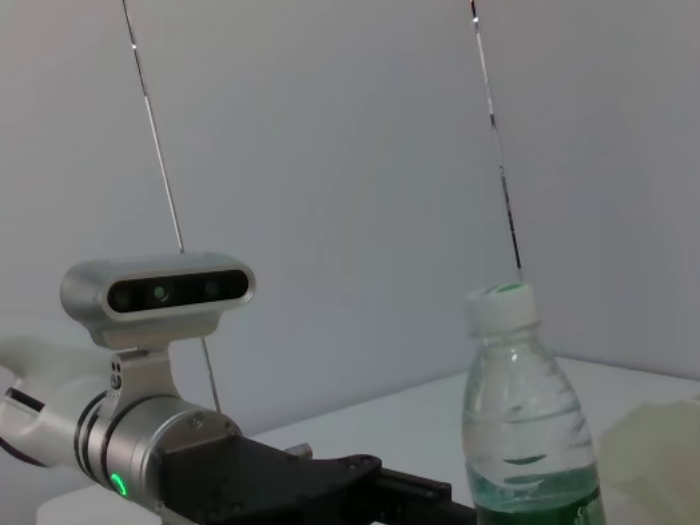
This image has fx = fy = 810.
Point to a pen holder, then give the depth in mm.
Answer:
This photo doesn't show any pen holder.
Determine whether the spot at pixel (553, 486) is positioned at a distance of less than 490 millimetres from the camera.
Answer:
Yes
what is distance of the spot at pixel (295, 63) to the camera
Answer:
Roughly 923 millimetres
